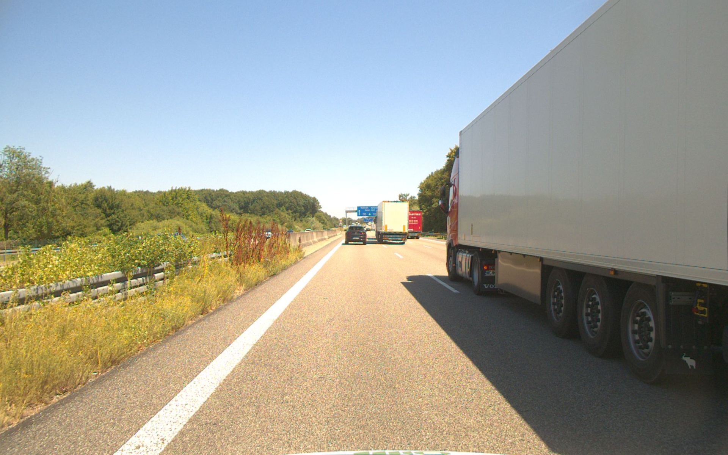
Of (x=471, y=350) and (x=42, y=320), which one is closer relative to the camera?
(x=42, y=320)

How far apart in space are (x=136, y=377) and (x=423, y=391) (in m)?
2.86

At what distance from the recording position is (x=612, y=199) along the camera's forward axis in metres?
6.89

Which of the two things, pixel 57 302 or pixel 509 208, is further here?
pixel 509 208

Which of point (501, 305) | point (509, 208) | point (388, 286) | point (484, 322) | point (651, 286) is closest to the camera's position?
point (651, 286)

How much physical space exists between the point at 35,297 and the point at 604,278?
6773mm

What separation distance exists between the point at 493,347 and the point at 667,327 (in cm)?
239

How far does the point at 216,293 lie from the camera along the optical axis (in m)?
11.9

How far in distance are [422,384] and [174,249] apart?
8.75 metres

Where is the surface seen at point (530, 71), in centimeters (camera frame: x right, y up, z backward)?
(268, 242, -1020)

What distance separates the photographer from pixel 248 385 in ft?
19.1

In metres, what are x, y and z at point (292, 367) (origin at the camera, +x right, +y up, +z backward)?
(-0.84, -1.49, -6.62)

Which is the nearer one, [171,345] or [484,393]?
[484,393]

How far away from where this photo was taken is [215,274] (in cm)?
1363

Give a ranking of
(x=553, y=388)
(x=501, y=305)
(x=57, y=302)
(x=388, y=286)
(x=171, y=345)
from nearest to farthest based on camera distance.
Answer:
(x=553, y=388), (x=57, y=302), (x=171, y=345), (x=501, y=305), (x=388, y=286)

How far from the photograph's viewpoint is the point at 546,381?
6.16 m

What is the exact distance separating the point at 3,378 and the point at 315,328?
4633 mm

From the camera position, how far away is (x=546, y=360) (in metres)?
7.19

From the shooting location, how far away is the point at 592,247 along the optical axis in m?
7.50

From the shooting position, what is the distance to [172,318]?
8659 mm

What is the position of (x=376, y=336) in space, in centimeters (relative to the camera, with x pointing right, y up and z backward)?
(9, -150, -856)

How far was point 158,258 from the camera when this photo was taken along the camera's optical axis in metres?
11.8

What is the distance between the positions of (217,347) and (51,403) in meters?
2.45
